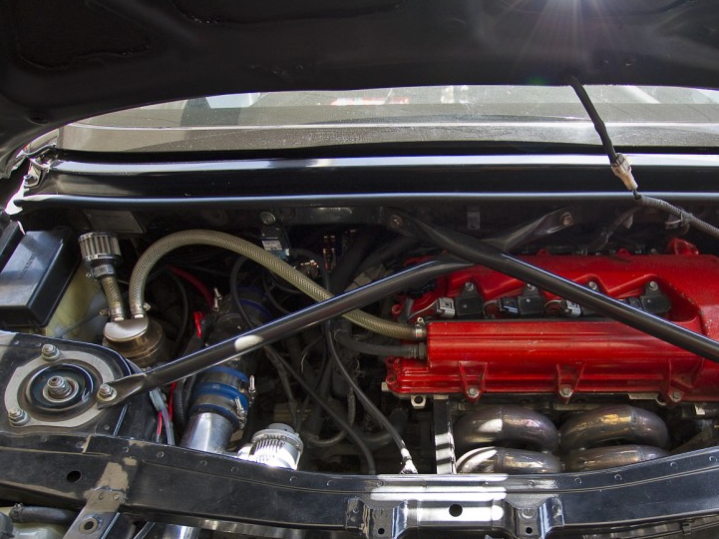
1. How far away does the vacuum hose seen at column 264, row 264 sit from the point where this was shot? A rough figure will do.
98cm.
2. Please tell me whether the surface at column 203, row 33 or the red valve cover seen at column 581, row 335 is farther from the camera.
The red valve cover seen at column 581, row 335.
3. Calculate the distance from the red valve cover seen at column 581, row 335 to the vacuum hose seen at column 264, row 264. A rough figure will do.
42cm.
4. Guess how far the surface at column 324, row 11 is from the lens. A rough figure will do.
79cm.
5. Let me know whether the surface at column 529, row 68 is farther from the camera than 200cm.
Nope.
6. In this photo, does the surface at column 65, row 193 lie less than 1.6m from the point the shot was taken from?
Yep.
